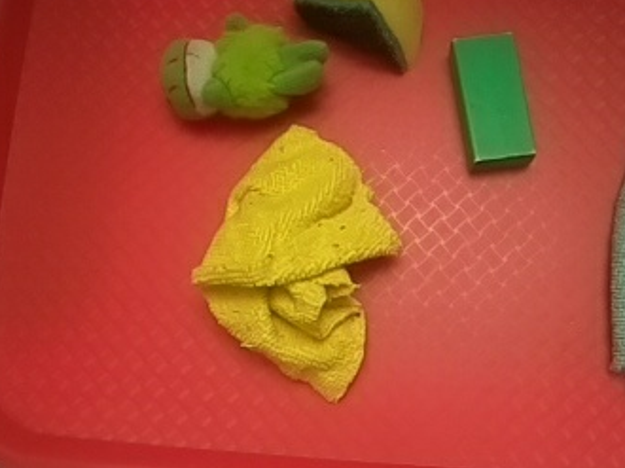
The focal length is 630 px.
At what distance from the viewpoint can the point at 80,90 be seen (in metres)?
0.325

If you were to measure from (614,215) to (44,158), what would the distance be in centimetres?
27.4

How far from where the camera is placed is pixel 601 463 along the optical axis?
26.0cm

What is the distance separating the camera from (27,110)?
325 mm

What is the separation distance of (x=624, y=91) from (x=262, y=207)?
0.183m

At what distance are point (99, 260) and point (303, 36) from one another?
0.478ft

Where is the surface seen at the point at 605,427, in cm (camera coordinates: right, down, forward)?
(13.2, 8.6, 26.3)

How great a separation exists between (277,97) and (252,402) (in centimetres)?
13.6

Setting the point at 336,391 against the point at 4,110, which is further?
the point at 4,110

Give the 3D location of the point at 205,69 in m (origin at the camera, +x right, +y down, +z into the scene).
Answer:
(-0.046, -0.071, 0.286)

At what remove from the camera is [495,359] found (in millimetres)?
275

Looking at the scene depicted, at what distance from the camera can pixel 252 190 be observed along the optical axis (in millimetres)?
278

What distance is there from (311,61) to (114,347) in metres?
0.156

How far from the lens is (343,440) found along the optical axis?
10.74 inches

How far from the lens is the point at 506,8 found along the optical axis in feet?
1.028

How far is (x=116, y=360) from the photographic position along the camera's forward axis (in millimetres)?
291

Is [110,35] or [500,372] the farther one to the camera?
[110,35]

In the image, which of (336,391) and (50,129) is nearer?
(336,391)

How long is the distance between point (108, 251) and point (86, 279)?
1.7 cm

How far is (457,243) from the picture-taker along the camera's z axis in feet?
0.946

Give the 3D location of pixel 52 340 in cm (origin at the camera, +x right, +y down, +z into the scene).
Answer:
(-12.3, 4.9, 29.7)
